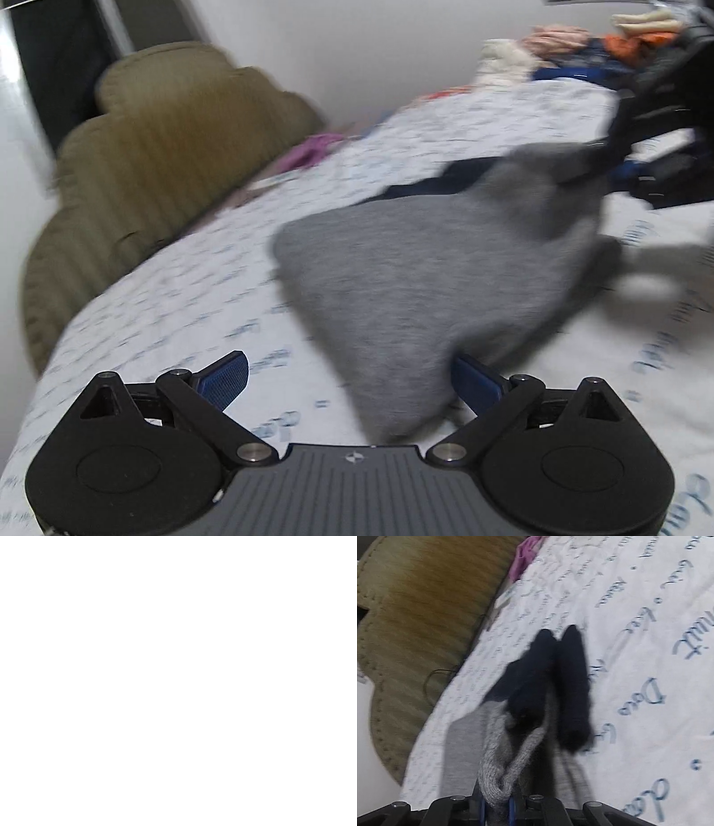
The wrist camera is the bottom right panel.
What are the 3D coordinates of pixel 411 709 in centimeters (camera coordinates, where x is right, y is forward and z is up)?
(-55.0, 109.3, -11.7)

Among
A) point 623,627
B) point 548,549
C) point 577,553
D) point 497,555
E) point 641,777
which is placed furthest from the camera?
point 497,555

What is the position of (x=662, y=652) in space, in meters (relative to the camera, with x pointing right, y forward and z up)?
(0.075, 0.145, 0.019)

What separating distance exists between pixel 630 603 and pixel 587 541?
0.724ft

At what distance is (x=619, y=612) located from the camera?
0.205 meters

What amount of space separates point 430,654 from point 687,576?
1.185m

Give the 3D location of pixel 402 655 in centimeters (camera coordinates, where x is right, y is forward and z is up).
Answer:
(-60.3, 111.5, 13.4)

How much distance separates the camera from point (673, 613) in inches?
5.90

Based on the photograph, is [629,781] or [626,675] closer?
[629,781]

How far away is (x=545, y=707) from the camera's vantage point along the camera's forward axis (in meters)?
0.189

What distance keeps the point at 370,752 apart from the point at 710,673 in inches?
49.63

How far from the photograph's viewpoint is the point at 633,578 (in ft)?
0.685

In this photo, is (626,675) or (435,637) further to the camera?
(435,637)

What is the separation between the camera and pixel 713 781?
0.268ft

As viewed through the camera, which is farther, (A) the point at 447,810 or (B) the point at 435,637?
(B) the point at 435,637

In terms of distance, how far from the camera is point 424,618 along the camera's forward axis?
1192 millimetres

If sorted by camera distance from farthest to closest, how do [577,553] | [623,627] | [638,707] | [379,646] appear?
[379,646]
[577,553]
[623,627]
[638,707]

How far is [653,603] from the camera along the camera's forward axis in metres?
0.172

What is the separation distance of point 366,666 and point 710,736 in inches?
49.62

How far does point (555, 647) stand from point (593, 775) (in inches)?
5.33

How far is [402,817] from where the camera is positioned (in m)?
0.067

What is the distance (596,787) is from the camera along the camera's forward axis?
0.137 m

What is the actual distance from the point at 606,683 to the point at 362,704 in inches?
47.24
